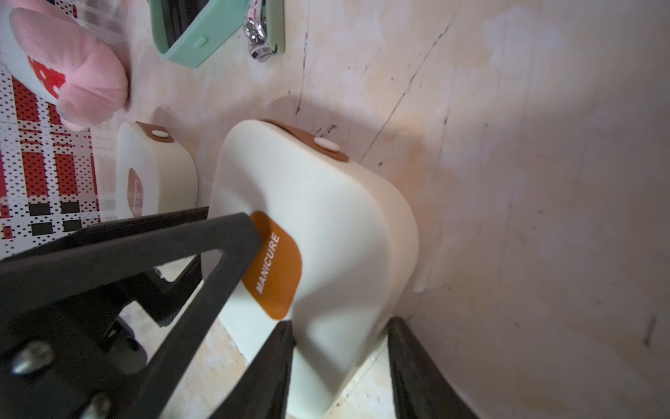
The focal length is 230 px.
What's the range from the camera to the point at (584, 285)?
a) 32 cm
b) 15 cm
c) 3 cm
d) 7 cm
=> d
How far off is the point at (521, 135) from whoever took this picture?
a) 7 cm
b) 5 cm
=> a
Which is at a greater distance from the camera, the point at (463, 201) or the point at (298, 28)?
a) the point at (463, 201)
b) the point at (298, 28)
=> b
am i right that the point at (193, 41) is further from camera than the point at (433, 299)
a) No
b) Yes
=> b
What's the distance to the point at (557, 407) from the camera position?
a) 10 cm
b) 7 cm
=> b
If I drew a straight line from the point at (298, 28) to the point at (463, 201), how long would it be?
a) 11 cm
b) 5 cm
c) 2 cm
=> a
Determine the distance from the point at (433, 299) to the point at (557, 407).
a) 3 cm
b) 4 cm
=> b
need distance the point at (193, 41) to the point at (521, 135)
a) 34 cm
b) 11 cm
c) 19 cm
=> c
